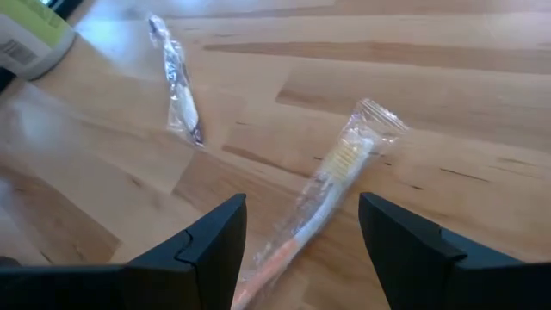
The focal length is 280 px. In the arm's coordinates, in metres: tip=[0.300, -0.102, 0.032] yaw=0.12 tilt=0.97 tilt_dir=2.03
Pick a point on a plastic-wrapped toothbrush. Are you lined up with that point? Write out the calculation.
Plastic-wrapped toothbrush: at (374, 128)
Spot straight below the gripper: (339, 231)
Error right in the image ≈ 0.026 m
Error up in the image ≈ 0.057 m
Image right, in the arm's axes = (cos(yaw), sin(yaw)) = (cos(0.12), sin(0.12)) = (0.993, 0.120)
Image up, in the arm's axes = (-sin(yaw), cos(yaw)) = (-0.120, 0.993)
Move = error right × image right + error up × image up = 0.026 × (0.993, 0.120) + 0.057 × (-0.120, 0.993) = (0.019, 0.060) m
Goal = tip + move = (0.300, -0.102) + (0.019, 0.060) = (0.319, -0.042) m
Distance to move = √(0.019² + 0.060²) = 0.063 m
Lined up (within 0.02 m)? 0.063 ≥ 0.02, so no
